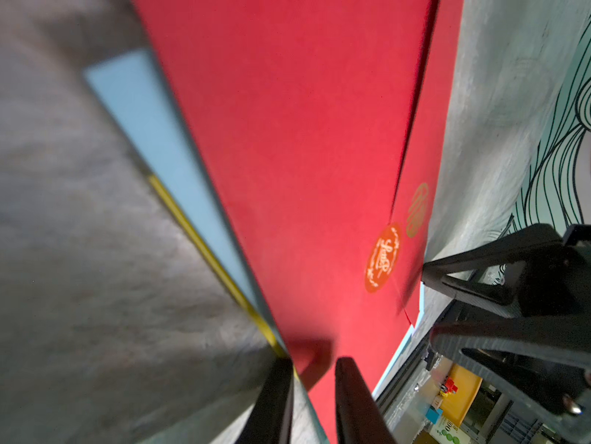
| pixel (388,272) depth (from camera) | 5.2 in. |
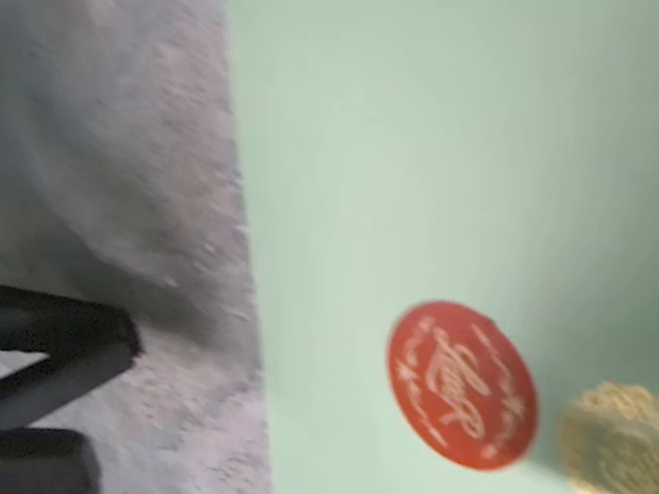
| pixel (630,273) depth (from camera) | 3.5 in. |
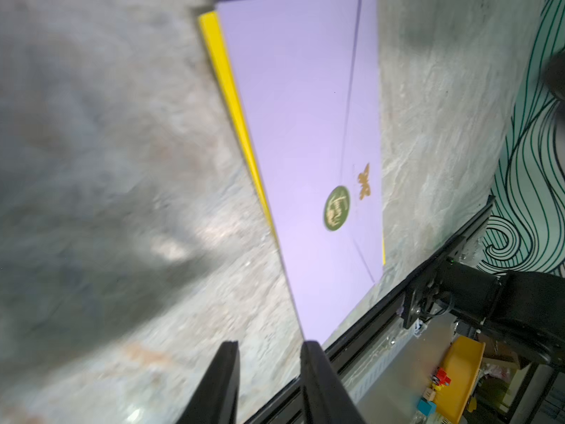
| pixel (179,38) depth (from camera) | 3.4 in. |
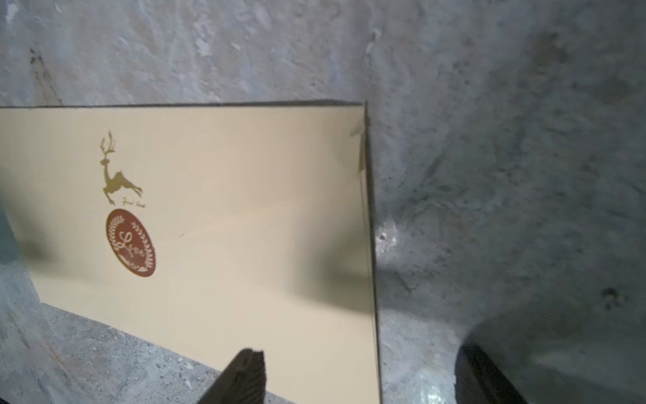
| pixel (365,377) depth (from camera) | 4.7 in. |
